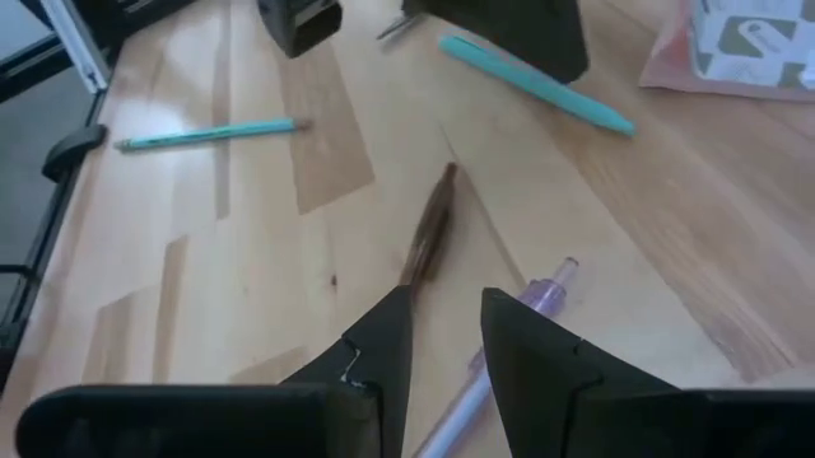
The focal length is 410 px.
Q1. Would pushing the purple pen at pixel <548, 286> toward the gripper mean moving it leftward in the camera's view?
A1. yes

Q2. Suppose the purple pen at pixel <548, 286> and a cup placed at the exact middle of the image trade positions. Which way does the purple pen at pixel <548, 286> travel, right or left?
A2. left

